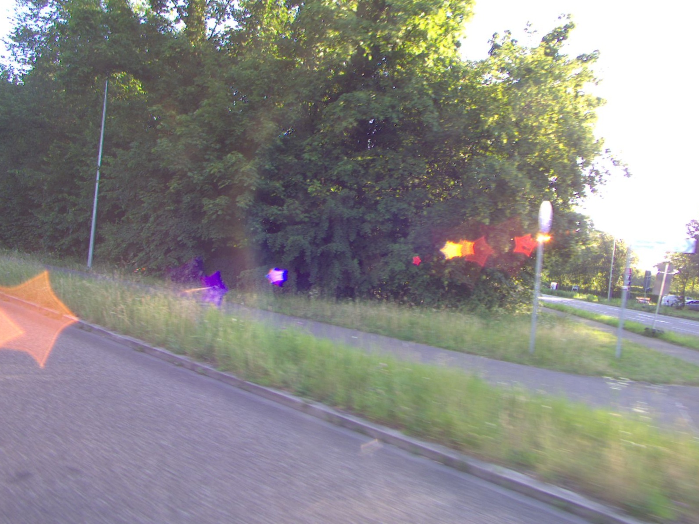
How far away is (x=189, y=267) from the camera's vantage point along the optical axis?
16.1m

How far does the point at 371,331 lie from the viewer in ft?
31.5

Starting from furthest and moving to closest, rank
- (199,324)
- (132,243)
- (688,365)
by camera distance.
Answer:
(132,243)
(688,365)
(199,324)

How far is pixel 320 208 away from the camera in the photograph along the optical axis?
1568cm

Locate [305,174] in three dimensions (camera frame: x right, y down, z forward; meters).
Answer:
(-1.56, -2.98, 15.35)

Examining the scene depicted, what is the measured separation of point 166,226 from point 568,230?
14.4m

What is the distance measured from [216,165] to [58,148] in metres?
16.1

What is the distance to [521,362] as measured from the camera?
783cm

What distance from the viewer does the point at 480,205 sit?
12.3 metres

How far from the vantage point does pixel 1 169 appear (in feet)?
77.2

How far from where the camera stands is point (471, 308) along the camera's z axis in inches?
559

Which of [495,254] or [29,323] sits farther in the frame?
[495,254]

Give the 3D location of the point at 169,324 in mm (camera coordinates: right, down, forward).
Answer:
(-2857, 958, 6824)

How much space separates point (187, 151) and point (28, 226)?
1405 centimetres

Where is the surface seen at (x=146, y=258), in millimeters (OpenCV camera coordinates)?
(-7895, -120, 16755)

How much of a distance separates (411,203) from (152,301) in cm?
958

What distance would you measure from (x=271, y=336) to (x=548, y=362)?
16.5ft

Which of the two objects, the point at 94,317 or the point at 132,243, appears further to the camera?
the point at 132,243

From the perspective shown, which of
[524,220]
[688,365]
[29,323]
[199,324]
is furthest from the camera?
[524,220]

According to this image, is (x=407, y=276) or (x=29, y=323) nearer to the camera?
(x=29, y=323)

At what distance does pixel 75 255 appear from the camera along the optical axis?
66.4ft

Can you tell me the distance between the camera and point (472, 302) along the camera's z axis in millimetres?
14205

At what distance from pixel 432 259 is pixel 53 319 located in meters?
10.2
